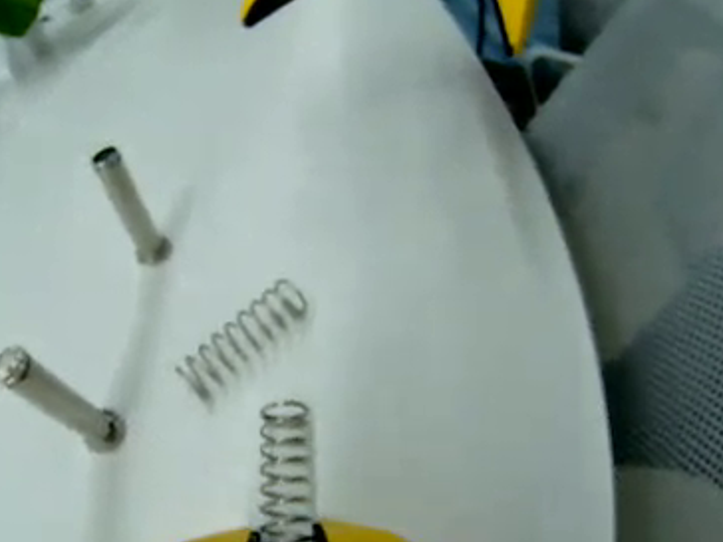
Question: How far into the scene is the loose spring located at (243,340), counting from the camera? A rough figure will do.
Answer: 15 centimetres.

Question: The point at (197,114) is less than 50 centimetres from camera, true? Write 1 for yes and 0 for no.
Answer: 1

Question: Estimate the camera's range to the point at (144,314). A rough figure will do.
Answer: 16 centimetres.

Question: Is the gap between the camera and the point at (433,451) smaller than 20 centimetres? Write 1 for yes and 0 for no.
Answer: 1

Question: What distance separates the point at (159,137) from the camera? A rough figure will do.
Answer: 24 centimetres.

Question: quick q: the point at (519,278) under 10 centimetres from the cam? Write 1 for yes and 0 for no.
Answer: 0

